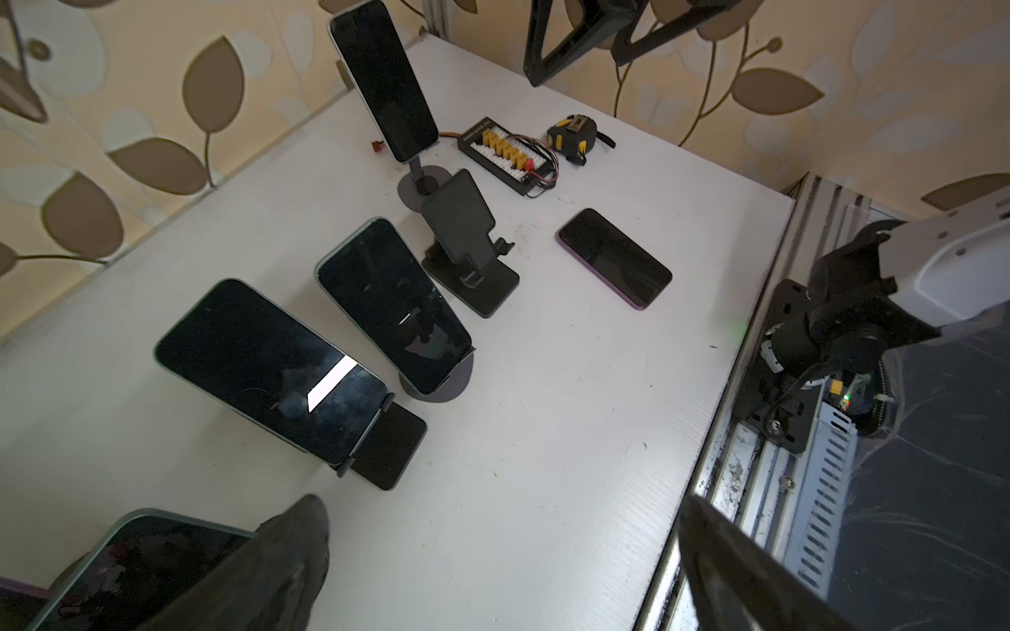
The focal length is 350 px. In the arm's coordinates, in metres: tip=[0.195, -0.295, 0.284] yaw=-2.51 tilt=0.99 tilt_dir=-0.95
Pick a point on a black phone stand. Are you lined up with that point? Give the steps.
Black phone stand: pixel (384, 454)
Spot straight below the gripper: (494, 529)
Error right in the picture ≈ -0.111 m
Error up in the picture ≈ 0.062 m
Picture right, in the arm's axes = (cos(yaw), sin(yaw)) = (cos(-2.51), sin(-2.51)) = (-0.807, -0.590)
Picture up, in the arm's axes = (-sin(yaw), cos(yaw)) = (0.590, -0.807)
Move = error right × picture right + error up × picture up = -0.111 × (-0.807, -0.590) + 0.062 × (0.590, -0.807) = (0.126, 0.015) m
Target = tip + move = (0.195, -0.295) + (0.126, 0.015) = (0.321, -0.280) m
Distance to move = √(0.126² + 0.015²) = 0.127 m
Lined up (within 0.02 m)? 0.127 ≥ 0.02, so no
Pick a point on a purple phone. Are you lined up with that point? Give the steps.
Purple phone: pixel (591, 237)
Spot straight below the gripper: (494, 529)
Error right in the picture ≈ 0.127 m
Error up in the picture ≈ 0.314 m
Picture right, in the arm's axes = (cos(yaw), sin(yaw)) = (cos(-2.51), sin(-2.51)) = (-0.807, -0.590)
Picture up, in the arm's axes = (-sin(yaw), cos(yaw)) = (0.590, -0.807)
Move = error right × picture right + error up × picture up = 0.127 × (-0.807, -0.590) + 0.314 × (0.590, -0.807) = (0.083, -0.328) m
Target = tip + move = (0.195, -0.295) + (0.083, -0.328) = (0.278, -0.623) m
Distance to move = √(0.083² + (-0.328)²) = 0.338 m
Lined up (within 0.02 m)? 0.338 ≥ 0.02, so no
